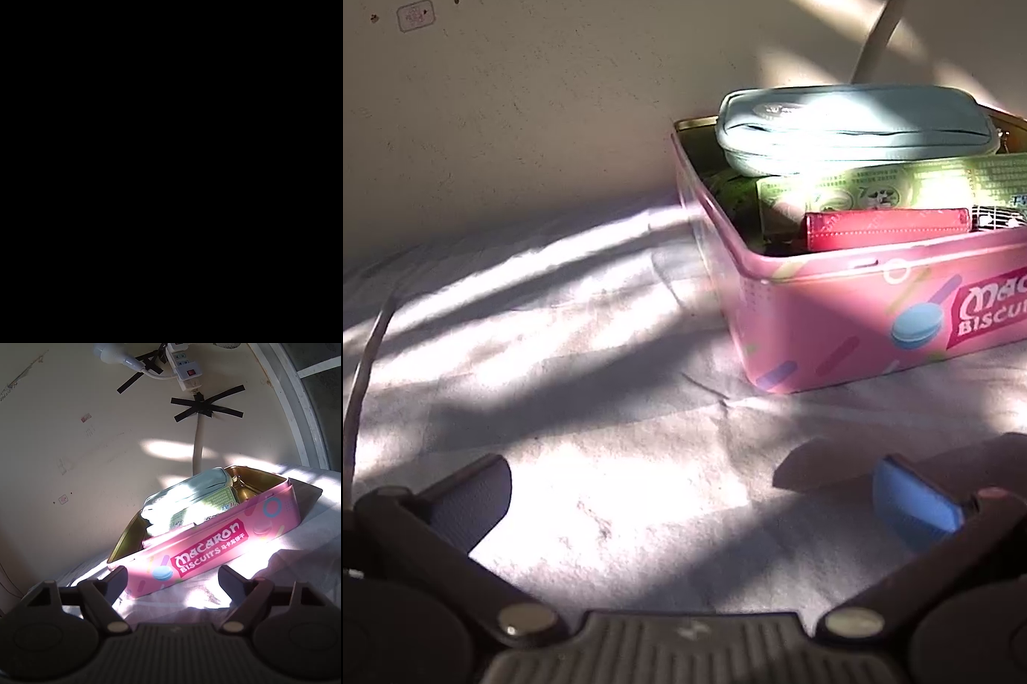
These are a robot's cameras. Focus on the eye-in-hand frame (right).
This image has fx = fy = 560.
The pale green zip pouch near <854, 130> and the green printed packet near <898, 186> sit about 7.5 centimetres from each other.
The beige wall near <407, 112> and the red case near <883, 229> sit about 41.1 centimetres from each other.
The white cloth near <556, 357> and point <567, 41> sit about 29.1 centimetres from each other.
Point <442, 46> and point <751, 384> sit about 38.9 centimetres from each other.
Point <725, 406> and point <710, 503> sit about 5.6 centimetres from each other.
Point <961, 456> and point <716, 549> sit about 11.2 centimetres from each other.
